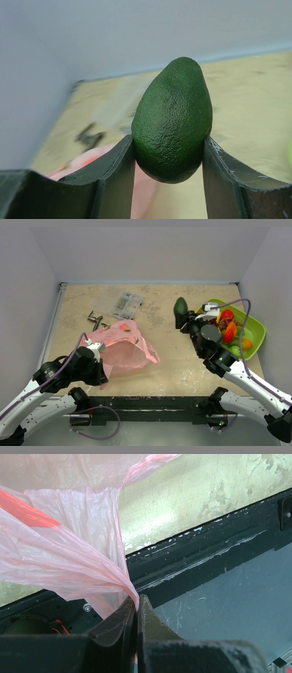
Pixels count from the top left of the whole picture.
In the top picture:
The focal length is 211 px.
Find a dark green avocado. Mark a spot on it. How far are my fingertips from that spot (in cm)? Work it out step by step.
Where the fingertips would meet: pixel (170, 143), depth ≈ 14.8 cm
Dark green avocado: pixel (173, 119), depth ≈ 12.3 cm
Ahead = object depth - fingertip depth = 12.3 - 14.8 = -2.5 cm
Right of the fingertips ≈ 0.2 cm
Down from the fingertips ≈ -1.8 cm
Distance = sqrt(ahead^2 + right^2 + down^2) = sqrt((-2.5)^2 + 0.2^2 + (-1.8)^2) = 3.1 cm
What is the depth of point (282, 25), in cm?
55.1
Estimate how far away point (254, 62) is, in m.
0.588
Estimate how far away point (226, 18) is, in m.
0.570
